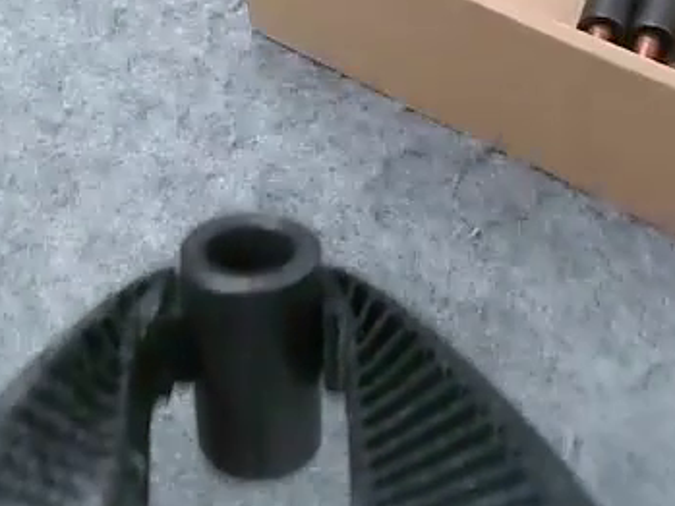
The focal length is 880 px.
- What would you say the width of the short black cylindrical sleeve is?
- 1.9cm.
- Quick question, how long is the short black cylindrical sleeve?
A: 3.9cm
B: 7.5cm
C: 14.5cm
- A
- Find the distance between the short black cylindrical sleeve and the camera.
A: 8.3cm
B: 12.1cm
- B
